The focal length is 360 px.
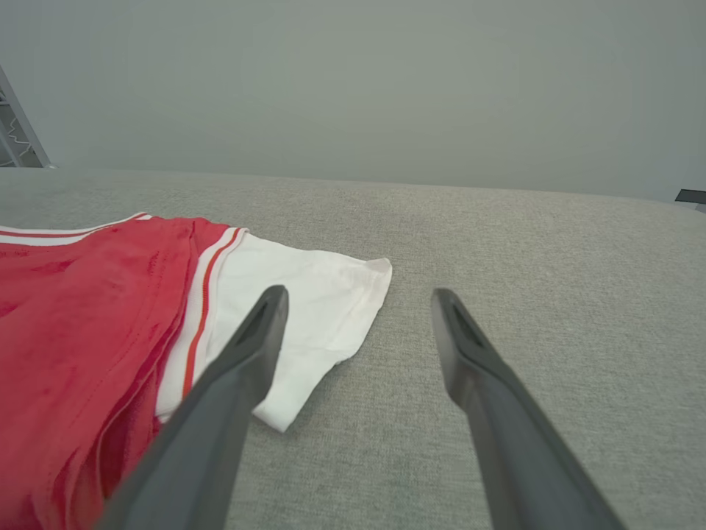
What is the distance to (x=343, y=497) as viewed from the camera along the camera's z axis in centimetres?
14.5

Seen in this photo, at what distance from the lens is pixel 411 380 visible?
184mm

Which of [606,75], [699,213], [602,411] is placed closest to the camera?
[602,411]

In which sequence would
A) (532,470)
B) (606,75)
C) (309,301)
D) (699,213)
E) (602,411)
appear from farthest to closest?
1. (606,75)
2. (699,213)
3. (309,301)
4. (602,411)
5. (532,470)

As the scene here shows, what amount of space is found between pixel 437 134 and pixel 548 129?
0.15 metres

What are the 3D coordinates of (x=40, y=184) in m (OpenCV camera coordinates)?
(-0.338, -0.087, 0.373)

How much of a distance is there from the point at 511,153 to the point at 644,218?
24.1 centimetres

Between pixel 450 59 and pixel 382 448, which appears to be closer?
pixel 382 448

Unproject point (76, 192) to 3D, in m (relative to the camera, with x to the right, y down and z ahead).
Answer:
(-0.280, -0.073, 0.353)

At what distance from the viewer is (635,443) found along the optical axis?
0.534ft

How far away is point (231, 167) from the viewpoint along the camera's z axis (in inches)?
25.25

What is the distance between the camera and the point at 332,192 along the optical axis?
36.7 cm

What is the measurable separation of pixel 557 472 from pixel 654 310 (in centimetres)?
23.8

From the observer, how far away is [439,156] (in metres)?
0.56

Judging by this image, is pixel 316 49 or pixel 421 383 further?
pixel 316 49

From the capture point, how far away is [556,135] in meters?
0.51

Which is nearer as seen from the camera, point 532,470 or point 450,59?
point 532,470

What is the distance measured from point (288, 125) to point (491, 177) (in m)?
0.33

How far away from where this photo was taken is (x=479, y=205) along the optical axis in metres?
0.35

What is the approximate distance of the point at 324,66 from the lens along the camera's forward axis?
50.7cm

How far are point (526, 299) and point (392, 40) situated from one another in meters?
0.40

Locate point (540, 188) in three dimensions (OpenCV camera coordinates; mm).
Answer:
(290, -118, 561)

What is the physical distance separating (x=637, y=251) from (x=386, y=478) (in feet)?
0.89
